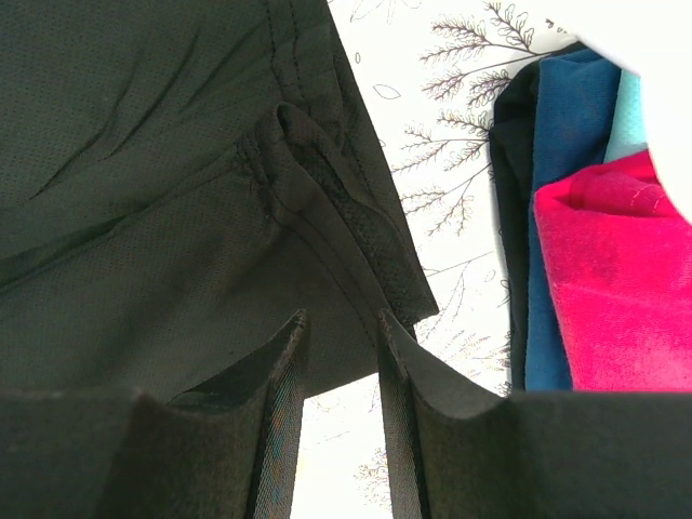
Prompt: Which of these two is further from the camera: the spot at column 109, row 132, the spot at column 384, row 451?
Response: spot at column 384, row 451

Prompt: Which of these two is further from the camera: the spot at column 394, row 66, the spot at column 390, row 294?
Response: spot at column 390, row 294

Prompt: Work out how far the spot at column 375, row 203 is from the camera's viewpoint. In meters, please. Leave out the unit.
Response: 0.164

